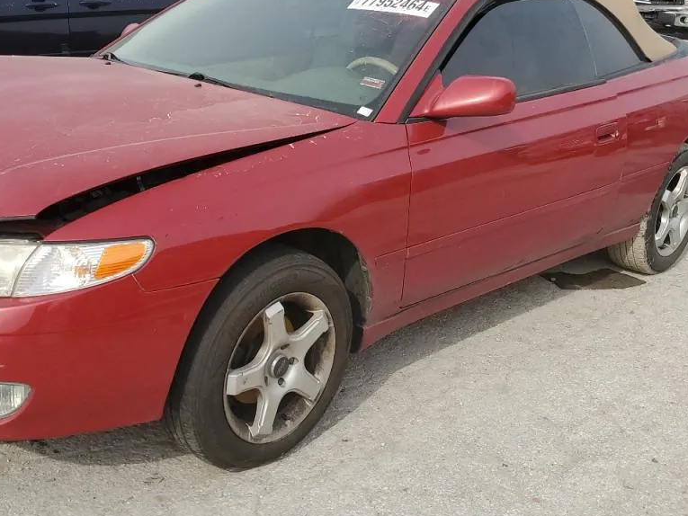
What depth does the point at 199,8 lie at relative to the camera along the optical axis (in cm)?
380

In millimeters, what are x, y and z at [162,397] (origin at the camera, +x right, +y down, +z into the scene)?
(-510, 393, 2399)

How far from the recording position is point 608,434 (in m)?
3.18

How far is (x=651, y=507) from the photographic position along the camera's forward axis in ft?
9.18

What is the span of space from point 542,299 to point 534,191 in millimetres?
972

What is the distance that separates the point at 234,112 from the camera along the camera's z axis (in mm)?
2790

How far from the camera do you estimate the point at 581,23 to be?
393 cm

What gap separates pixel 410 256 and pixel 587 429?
0.90 m

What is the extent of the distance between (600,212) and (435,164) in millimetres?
1256

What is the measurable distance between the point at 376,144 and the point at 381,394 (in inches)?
39.0

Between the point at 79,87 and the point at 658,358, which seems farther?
the point at 658,358

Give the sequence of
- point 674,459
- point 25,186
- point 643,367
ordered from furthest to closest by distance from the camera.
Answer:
point 643,367, point 674,459, point 25,186

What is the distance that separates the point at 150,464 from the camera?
8.89 ft

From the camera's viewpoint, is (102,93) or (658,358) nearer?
(102,93)

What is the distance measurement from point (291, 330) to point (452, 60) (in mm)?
1181

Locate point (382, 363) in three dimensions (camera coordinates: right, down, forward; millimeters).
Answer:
(152, 425, 3536)

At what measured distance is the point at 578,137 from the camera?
3623 millimetres

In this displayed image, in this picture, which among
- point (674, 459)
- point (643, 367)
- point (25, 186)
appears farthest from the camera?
point (643, 367)

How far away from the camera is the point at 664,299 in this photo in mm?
4446

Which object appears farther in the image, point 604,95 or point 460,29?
point 604,95

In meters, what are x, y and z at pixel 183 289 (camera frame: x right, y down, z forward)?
(-0.43, 0.09, 2.30)

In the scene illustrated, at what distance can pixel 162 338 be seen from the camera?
2.30 metres

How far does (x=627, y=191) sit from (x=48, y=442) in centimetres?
278
